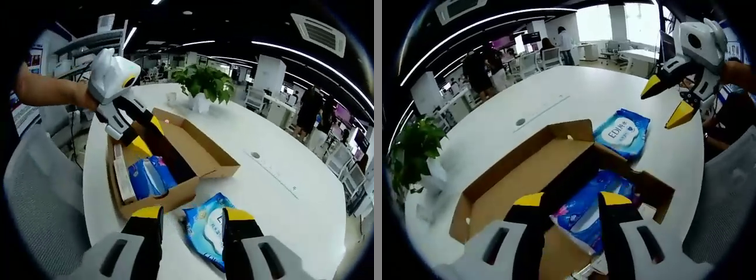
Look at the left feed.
Tell me the distance from the viewpoint to pixel <211, 128>. -> About 58.3 cm.
Could you estimate how far pixel <150, 183> is from the camera? -> It's about 23.1 cm away.
Compute the depth of pixel <125, 210> in camera coordinates. -> The camera is 15.9 cm from pixel <125, 210>.
In terms of distance to the camera, which is greater: pixel <256, 186> or pixel <264, 114>? -> Pixel <264, 114>, it's more distant.
